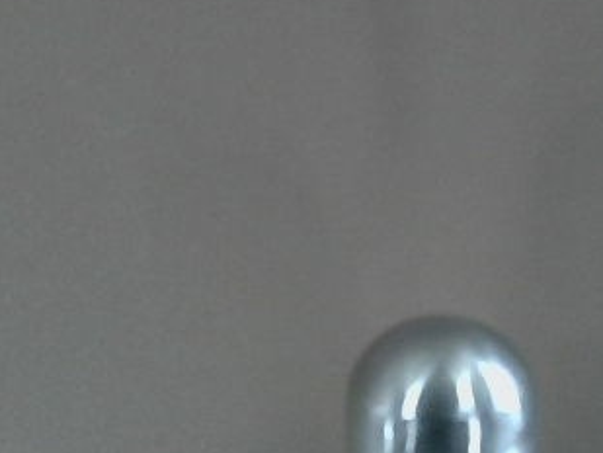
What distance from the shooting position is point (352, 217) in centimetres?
14.4

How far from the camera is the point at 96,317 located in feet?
0.496

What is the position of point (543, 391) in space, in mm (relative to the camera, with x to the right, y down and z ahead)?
(41, 28, 148)

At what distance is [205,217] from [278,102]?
0.85 inches

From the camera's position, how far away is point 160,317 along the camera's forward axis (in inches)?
5.91

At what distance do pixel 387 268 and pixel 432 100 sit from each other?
0.027 meters

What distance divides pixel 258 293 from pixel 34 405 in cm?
4.4

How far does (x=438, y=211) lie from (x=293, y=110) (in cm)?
2.7

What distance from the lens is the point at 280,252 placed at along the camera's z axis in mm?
146

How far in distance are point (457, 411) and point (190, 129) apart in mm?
59

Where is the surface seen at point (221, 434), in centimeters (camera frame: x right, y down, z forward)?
(-1.4, 3.5, 15.3)

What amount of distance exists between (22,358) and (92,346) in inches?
0.49

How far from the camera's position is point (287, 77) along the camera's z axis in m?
0.140

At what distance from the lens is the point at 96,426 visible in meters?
0.156

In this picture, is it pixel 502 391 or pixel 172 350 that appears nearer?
pixel 502 391

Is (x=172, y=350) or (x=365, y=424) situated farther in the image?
(x=172, y=350)

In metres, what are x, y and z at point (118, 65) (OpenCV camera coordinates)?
(-0.027, -0.024, 0.143)

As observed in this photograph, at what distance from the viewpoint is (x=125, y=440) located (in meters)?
0.155

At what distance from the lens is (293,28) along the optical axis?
5.46 inches

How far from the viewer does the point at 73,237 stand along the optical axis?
0.149m
